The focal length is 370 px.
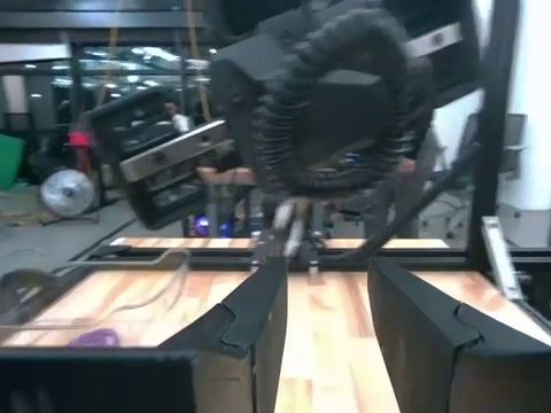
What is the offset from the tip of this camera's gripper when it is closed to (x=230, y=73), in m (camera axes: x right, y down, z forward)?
(-0.034, -0.071, 0.035)

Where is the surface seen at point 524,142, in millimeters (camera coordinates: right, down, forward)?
(2505, -643, 3592)

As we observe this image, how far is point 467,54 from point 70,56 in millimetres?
4901

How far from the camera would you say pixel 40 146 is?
443.1 centimetres

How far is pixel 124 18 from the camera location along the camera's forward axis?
4089 millimetres

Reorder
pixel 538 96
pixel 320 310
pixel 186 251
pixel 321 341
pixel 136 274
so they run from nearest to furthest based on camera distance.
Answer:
pixel 321 341 < pixel 320 310 < pixel 136 274 < pixel 186 251 < pixel 538 96

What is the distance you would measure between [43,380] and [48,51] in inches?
200.90

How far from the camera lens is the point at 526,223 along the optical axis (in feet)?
11.856

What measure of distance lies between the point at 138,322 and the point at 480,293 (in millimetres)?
539

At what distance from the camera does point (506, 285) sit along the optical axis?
589 millimetres

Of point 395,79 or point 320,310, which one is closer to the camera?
point 395,79

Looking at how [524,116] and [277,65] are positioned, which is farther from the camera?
[524,116]

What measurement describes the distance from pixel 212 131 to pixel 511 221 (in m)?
4.260

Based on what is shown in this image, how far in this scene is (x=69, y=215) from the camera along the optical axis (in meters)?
3.967

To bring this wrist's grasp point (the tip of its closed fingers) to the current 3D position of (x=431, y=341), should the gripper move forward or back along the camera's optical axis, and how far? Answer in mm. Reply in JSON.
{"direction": "back", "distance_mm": 42}

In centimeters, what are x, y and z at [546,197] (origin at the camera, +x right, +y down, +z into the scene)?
(264.2, -8.4, 344.8)

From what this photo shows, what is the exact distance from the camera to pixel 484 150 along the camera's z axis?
2.054ft

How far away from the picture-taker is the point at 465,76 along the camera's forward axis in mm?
186

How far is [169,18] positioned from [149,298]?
13.806 ft

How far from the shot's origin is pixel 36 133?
4398 mm

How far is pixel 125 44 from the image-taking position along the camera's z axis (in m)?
4.159

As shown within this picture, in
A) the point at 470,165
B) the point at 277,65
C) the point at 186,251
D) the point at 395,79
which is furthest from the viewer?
the point at 186,251

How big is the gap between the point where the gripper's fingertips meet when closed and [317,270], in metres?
0.584

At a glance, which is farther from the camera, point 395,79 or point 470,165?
point 470,165

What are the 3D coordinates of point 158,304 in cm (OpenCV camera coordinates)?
(-18.0, 15.2, 58.4)

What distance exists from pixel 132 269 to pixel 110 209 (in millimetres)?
4104

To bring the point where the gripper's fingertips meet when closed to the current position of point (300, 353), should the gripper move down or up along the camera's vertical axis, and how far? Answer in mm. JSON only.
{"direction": "down", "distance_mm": 162}
